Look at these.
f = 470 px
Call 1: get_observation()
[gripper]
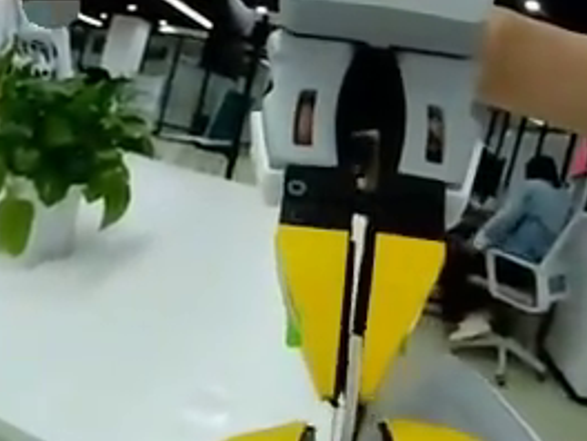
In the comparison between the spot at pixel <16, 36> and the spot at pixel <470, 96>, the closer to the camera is the spot at pixel <470, 96>.
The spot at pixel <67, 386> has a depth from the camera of 410 mm.
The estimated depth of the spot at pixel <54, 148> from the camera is 617 mm.
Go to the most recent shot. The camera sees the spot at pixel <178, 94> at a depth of 5314 mm.
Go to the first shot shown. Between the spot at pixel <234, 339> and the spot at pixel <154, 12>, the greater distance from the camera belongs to the spot at pixel <154, 12>.
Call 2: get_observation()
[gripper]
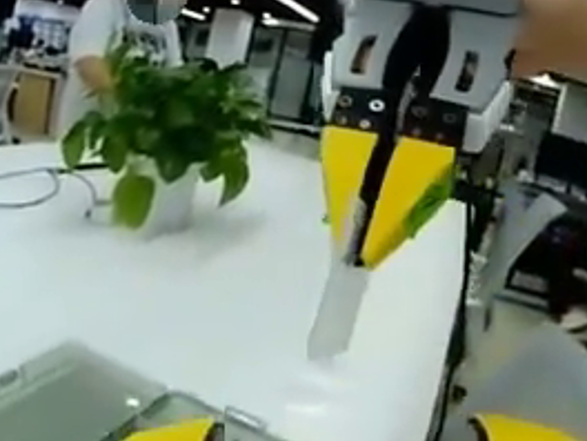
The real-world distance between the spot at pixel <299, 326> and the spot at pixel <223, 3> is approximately 5983 mm.
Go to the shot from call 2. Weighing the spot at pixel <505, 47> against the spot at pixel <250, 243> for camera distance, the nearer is the spot at pixel <505, 47>.
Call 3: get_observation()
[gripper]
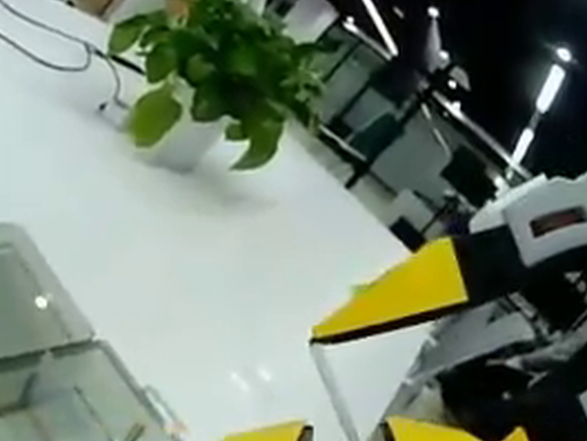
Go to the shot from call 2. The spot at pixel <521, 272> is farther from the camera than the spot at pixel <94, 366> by 2439 mm.
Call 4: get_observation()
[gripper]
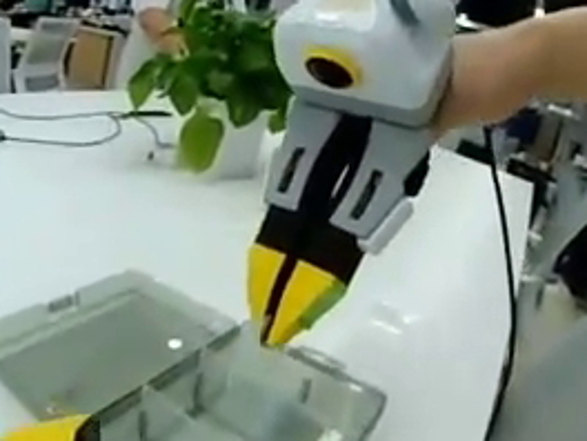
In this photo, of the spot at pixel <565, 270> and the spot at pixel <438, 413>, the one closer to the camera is the spot at pixel <438, 413>.
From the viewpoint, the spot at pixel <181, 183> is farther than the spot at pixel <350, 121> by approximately 464 mm.
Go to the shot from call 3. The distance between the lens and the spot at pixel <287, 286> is 701 mm.
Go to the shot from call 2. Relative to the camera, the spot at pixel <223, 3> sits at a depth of 5678 mm.
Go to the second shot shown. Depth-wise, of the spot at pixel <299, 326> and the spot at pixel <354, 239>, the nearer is the spot at pixel <354, 239>.
